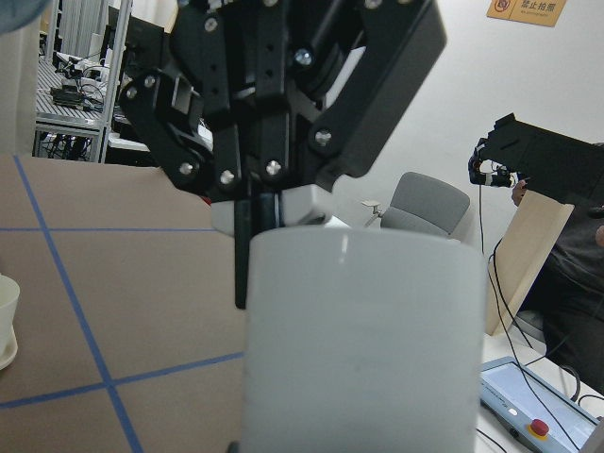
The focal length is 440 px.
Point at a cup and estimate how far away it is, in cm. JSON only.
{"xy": [363, 351], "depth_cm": 10.6}
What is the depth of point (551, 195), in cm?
109.1
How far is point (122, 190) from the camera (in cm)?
106.5
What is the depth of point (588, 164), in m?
1.030
